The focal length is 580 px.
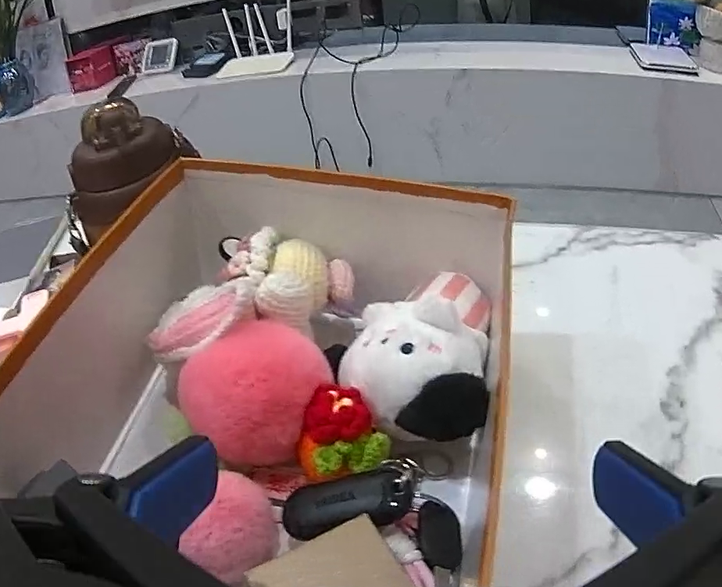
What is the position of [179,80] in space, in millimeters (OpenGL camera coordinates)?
(-511, 588, -1496)

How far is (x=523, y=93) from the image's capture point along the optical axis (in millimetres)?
1245

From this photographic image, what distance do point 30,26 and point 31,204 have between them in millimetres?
621

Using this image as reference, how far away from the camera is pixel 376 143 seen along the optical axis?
1413 mm

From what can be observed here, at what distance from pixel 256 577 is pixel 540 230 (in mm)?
394

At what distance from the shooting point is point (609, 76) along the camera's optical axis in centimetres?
116.5

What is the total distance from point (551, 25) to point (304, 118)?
27.99 inches

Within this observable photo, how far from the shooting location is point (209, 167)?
1.171 ft

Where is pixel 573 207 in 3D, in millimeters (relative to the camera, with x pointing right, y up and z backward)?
(489, 202, -1287)

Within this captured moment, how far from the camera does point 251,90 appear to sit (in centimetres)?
139.9

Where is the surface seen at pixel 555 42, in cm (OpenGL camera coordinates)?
(50.0, 66.3, -137.7)

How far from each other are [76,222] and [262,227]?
0.20 meters

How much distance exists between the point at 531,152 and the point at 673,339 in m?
1.04

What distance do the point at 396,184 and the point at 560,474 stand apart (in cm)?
19.4

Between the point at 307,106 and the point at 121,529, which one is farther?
the point at 307,106

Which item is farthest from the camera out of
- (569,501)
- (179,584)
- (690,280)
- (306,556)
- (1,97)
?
(1,97)

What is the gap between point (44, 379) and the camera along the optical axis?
9.94 inches

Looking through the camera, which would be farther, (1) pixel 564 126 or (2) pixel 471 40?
(2) pixel 471 40

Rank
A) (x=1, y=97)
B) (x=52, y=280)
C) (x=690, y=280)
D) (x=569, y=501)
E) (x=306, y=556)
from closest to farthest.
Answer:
1. (x=306, y=556)
2. (x=569, y=501)
3. (x=690, y=280)
4. (x=52, y=280)
5. (x=1, y=97)

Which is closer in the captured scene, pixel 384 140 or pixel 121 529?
pixel 121 529

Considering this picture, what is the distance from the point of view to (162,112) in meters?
1.49

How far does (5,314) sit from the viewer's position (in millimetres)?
459

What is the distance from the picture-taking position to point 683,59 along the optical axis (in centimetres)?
118.3
